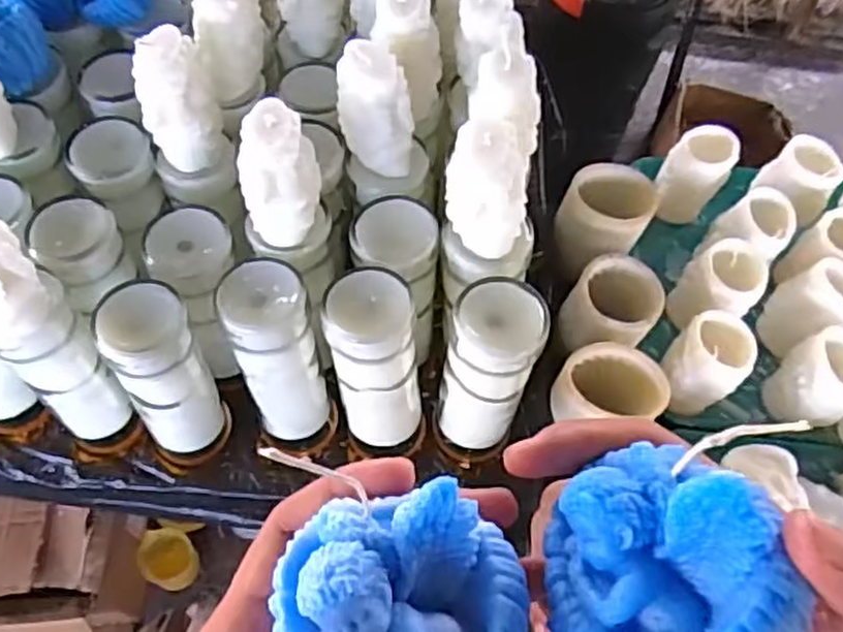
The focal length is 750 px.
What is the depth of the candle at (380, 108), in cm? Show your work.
Endpoints: (364, 39), (385, 177)
Real span ≈ 10.7 cm
Span in the image = √((385 - 364)² + (177 - 39)²) = 140 px
Depth = focal length × real span / span in the image = 750 × 10.7 / 140 = 57.3 cm
